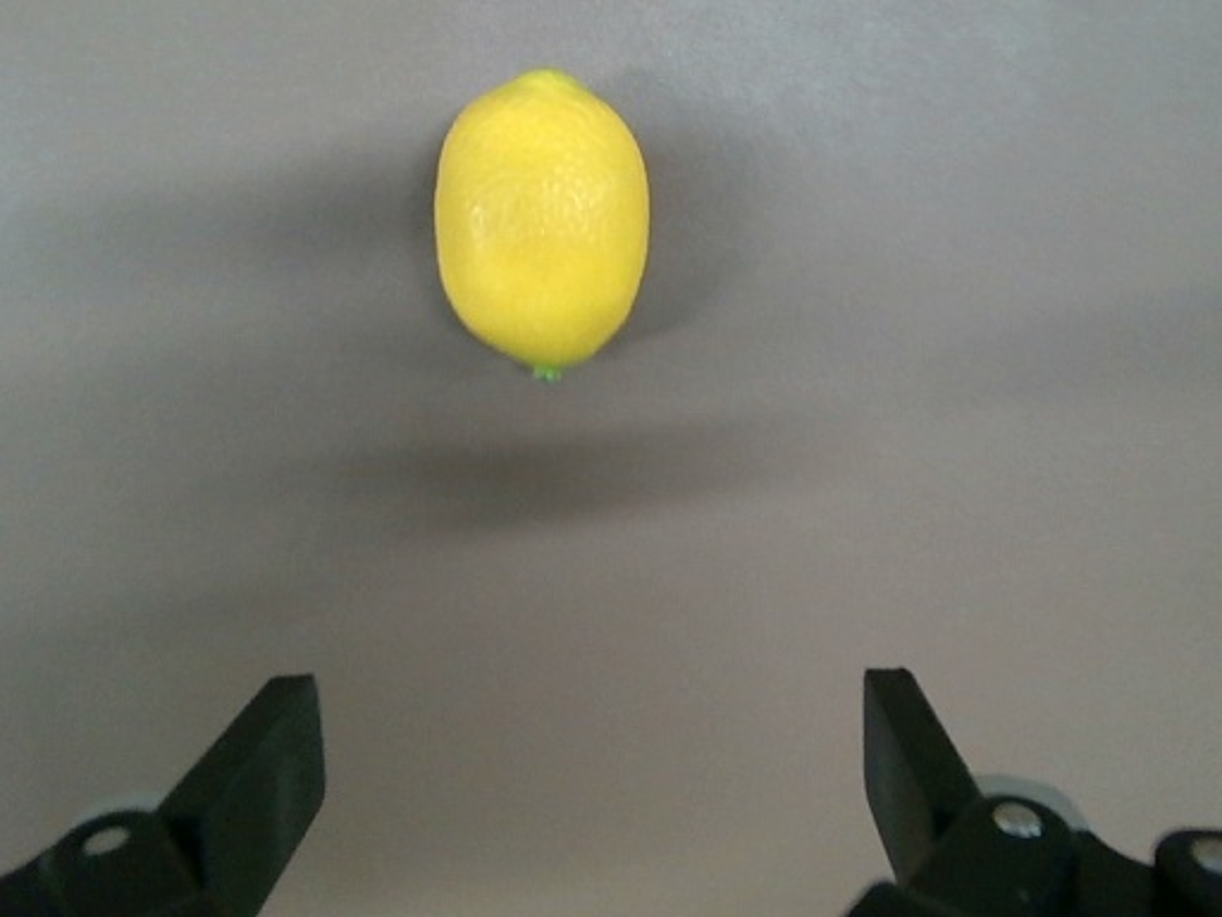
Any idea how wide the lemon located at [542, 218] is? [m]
0.062
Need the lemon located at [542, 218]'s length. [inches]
3.6
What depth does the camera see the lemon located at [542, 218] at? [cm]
25.2
